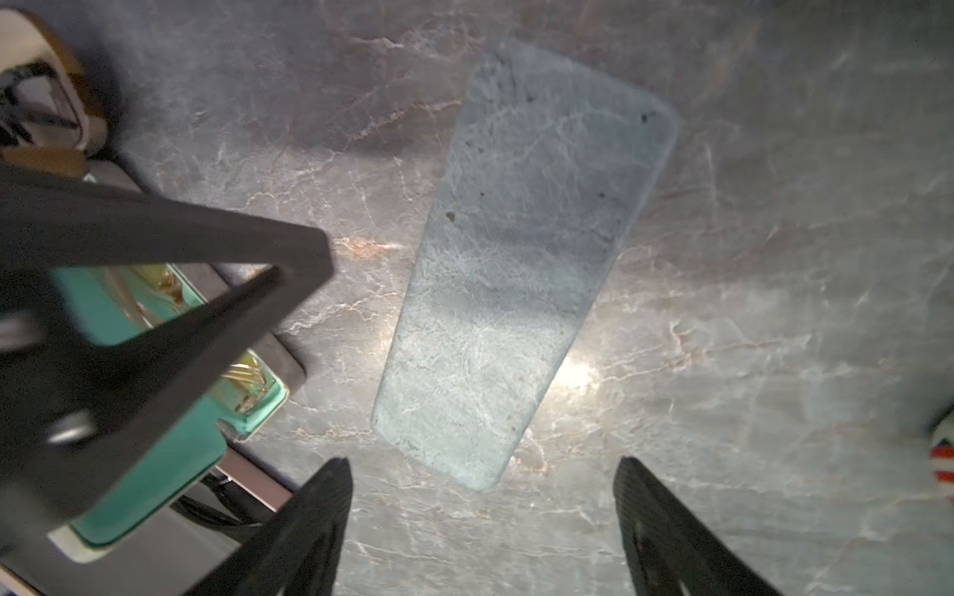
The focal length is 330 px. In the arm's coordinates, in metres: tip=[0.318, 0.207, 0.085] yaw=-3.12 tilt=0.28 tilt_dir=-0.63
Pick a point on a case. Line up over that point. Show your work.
Case: pixel (516, 268)
Spot straight below the gripper: (514, 355)
Error right in the image ≈ -0.001 m
Error up in the image ≈ 0.041 m
Image right, in the arm's axes = (cos(yaw), sin(yaw)) = (cos(-3.12), sin(-3.12)) = (-1.000, -0.022)
Image up, in the arm's axes = (-sin(yaw), cos(yaw)) = (0.022, -1.000)
Move = error right × image right + error up × image up = -0.001 × (-1.000, -0.022) + 0.041 × (0.022, -1.000) = (0.002, -0.041) m
Target = tip + move = (0.318, 0.207) + (0.002, -0.041) = (0.320, 0.166) m
Length of the move = √(0.002² + (-0.041)²) = 0.041 m
Already lined up (within 0.02 m)? 0.041 ≥ 0.02, so no
